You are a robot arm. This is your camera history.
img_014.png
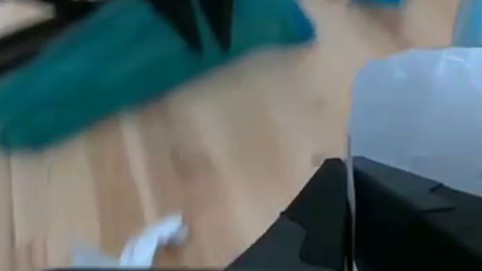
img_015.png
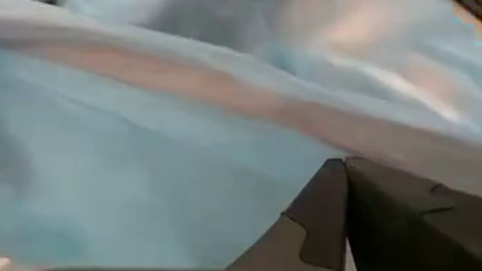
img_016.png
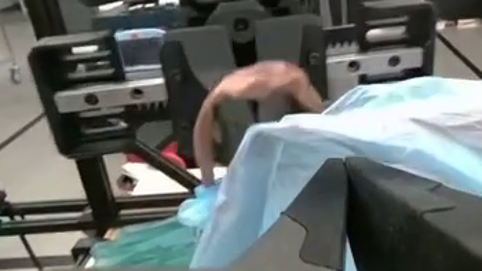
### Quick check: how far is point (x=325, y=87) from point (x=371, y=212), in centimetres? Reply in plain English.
Approximately 12.0 cm.

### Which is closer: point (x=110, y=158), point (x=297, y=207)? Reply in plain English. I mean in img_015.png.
Point (x=297, y=207), it seems.

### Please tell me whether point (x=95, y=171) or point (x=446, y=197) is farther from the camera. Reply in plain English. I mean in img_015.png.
Point (x=95, y=171) is more distant.

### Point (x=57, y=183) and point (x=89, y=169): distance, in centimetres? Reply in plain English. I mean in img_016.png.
Around 212.4 cm, point to point.

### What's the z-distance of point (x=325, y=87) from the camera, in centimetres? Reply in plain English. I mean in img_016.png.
18.9 cm, roughly.

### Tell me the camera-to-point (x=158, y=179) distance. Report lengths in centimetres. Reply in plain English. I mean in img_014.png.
Looks like 50.4 cm.

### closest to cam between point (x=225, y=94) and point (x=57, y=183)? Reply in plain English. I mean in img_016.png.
Looks like point (x=225, y=94).

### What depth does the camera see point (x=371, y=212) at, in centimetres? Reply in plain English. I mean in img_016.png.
I'd estimate 7.4 cm.

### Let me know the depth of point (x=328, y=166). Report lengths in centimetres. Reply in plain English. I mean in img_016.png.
Looks like 9.7 cm.

